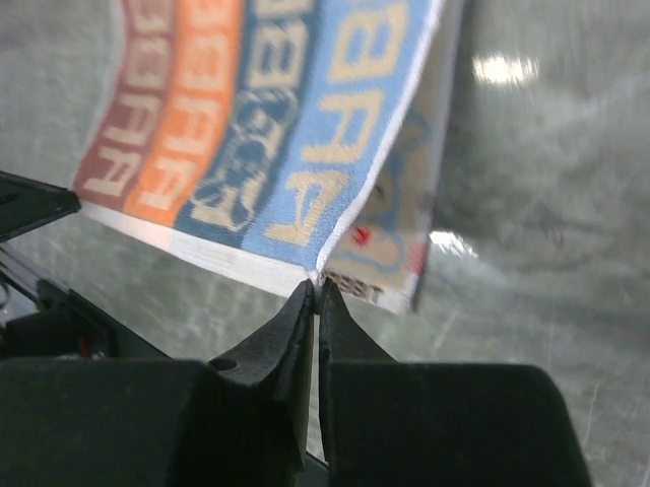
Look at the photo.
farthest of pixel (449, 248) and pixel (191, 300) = pixel (191, 300)
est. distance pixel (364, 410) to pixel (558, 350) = 17.7 cm
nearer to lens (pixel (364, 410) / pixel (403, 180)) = pixel (364, 410)
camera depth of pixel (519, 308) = 18.1 cm
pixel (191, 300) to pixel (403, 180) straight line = 22.4 cm
